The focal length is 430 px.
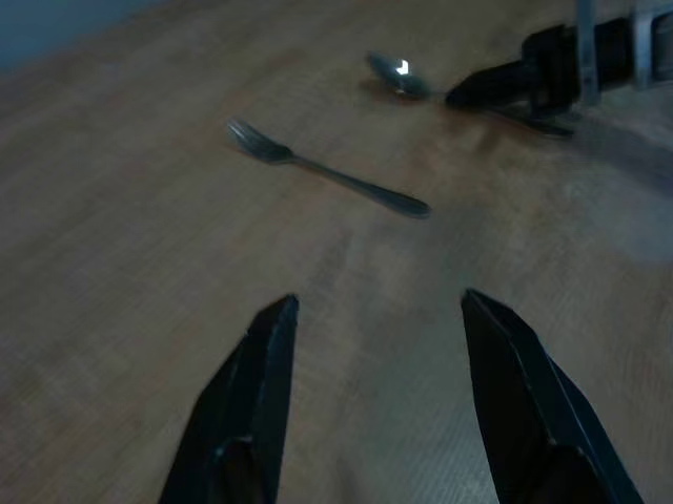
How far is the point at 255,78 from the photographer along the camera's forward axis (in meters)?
0.408

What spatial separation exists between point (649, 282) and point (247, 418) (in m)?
0.273

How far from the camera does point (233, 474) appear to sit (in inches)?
2.53

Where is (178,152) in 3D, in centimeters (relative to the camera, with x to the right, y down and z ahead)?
(-12.8, -7.7, 33.3)

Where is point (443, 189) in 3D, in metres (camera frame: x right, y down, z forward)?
(0.075, -0.044, 0.309)

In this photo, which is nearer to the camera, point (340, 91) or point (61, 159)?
point (61, 159)

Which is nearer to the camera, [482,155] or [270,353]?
[270,353]

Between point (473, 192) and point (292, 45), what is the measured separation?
0.272 m

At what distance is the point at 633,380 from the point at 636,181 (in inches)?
6.82

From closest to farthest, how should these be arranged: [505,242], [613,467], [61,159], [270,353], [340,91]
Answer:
1. [613,467]
2. [270,353]
3. [505,242]
4. [61,159]
5. [340,91]

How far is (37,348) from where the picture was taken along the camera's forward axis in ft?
0.744

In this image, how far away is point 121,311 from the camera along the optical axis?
24.1 centimetres

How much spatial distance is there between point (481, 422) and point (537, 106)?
31.6 centimetres

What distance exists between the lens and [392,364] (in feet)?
0.721

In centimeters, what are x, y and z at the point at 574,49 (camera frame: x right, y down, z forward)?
(16.8, -14.4, 30.2)

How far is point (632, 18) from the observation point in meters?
0.284

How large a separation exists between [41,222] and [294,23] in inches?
13.73

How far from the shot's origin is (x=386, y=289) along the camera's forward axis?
251mm

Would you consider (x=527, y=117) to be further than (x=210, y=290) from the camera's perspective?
Yes

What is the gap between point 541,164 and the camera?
0.327m

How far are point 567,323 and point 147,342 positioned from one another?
0.231 m

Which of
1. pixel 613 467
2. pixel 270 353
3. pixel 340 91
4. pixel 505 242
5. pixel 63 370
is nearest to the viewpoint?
pixel 613 467

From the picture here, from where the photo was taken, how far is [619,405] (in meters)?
0.204
